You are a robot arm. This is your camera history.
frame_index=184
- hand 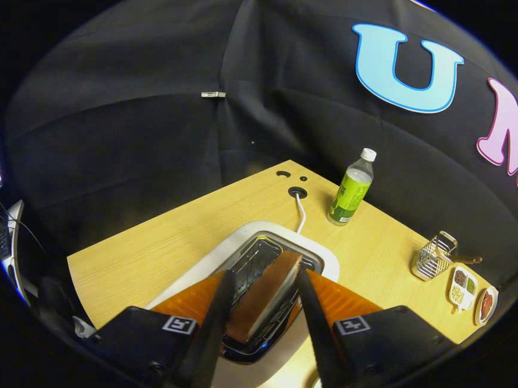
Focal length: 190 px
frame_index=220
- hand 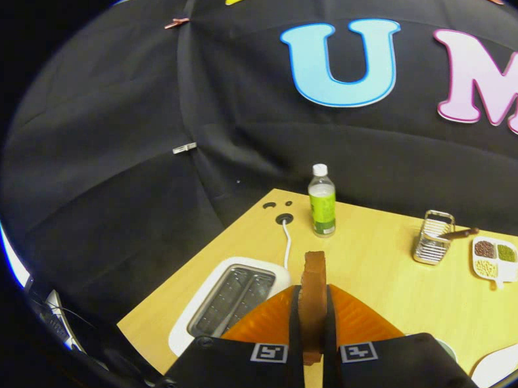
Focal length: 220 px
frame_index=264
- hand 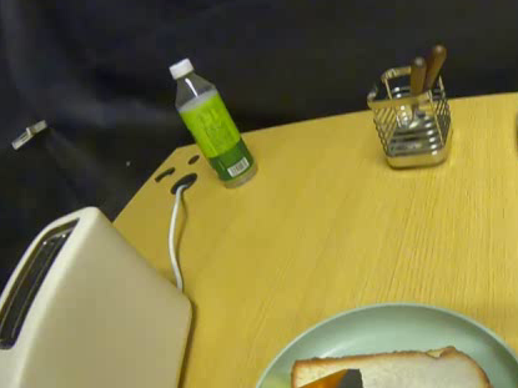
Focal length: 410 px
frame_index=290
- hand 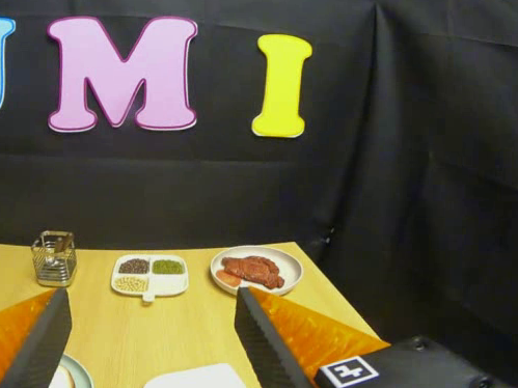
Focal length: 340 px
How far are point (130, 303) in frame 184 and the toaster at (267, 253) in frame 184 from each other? 276 millimeters
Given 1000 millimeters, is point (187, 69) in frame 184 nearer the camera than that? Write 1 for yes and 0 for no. 1
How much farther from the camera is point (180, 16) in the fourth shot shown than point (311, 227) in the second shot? 131 millimeters
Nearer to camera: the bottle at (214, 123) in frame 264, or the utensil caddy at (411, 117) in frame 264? The utensil caddy
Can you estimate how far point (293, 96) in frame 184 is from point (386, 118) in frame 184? 337 millimeters
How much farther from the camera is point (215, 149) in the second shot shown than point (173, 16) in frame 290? 181 millimeters
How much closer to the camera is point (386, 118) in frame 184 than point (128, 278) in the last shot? 238 millimeters
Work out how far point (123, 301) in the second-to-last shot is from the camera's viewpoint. 338 millimeters
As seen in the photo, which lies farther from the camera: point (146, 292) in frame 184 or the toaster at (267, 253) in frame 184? Point (146, 292) in frame 184
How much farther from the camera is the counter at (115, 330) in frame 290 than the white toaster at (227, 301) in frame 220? 265 millimeters
